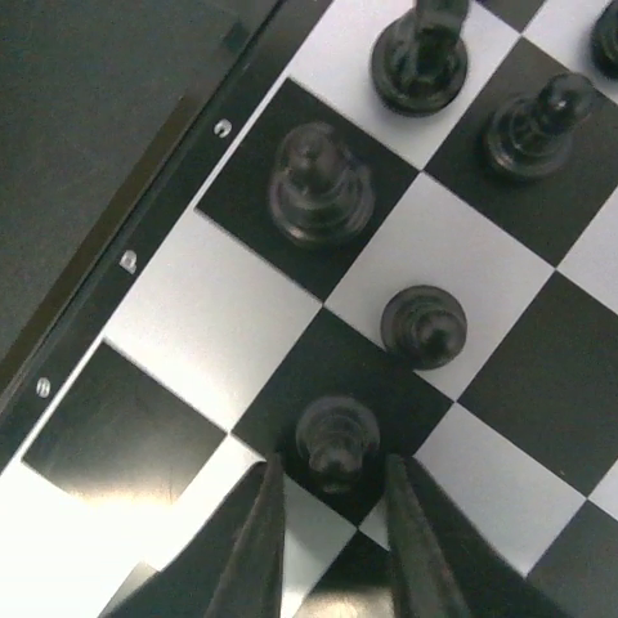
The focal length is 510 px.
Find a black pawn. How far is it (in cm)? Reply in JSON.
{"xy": [528, 134], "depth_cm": 8.4}
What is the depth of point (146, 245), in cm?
9.9
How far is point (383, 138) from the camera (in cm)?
9.5
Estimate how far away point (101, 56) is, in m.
0.114
